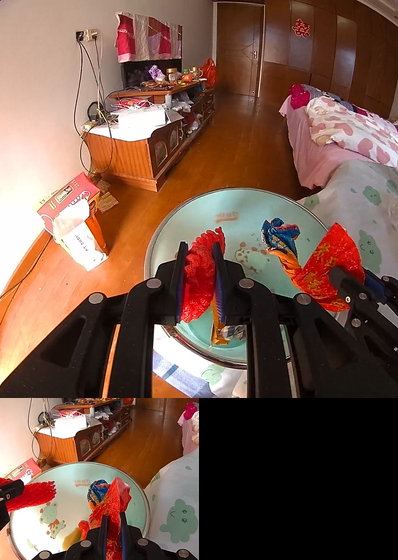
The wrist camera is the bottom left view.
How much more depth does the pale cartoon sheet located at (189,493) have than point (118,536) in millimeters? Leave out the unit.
69

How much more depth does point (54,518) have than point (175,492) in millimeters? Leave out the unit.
137

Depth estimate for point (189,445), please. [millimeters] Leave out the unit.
964

